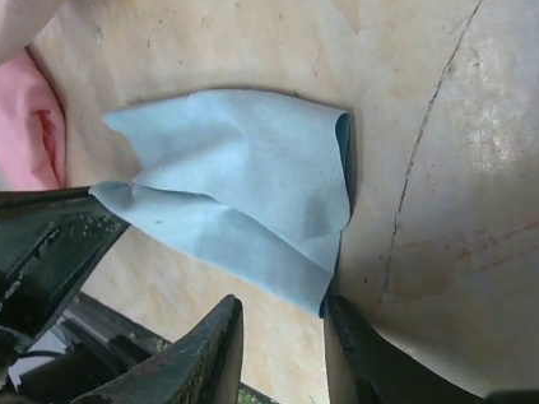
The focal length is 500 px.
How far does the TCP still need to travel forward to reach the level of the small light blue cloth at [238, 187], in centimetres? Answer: 3.4
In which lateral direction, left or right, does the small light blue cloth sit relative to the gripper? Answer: left
